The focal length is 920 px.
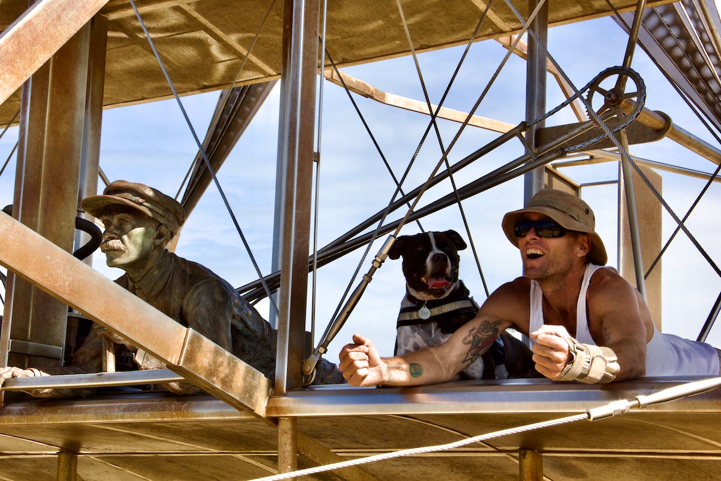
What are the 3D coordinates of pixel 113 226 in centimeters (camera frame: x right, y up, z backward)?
(-135, 8, -504)

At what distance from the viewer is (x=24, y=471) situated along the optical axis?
730 cm

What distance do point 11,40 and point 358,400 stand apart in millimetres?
1952

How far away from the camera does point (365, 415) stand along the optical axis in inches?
151

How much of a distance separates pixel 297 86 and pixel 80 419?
2015 mm

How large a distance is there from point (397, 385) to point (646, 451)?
4.19ft

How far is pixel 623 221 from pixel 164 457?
21.2ft

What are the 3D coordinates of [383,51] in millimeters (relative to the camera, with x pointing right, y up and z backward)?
(206, 1682, -8203)

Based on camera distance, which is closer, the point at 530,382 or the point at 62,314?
the point at 530,382

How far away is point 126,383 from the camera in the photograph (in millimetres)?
4246

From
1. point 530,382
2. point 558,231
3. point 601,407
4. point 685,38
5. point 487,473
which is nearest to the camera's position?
point 601,407

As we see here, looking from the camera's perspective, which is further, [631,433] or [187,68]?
[187,68]

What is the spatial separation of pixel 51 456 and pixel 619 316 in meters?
4.60

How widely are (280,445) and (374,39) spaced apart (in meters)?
4.73

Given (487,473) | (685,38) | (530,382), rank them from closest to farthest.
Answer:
(530,382), (487,473), (685,38)

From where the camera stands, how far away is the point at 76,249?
23.9 feet

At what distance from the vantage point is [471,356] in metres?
4.32

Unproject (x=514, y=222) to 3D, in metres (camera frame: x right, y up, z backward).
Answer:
(0.76, 0.09, -4.54)

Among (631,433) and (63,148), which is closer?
(631,433)

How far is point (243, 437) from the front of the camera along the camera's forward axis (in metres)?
4.87

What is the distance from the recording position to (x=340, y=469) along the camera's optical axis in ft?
15.6

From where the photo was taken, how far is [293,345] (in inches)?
161

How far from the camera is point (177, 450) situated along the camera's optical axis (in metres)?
5.69
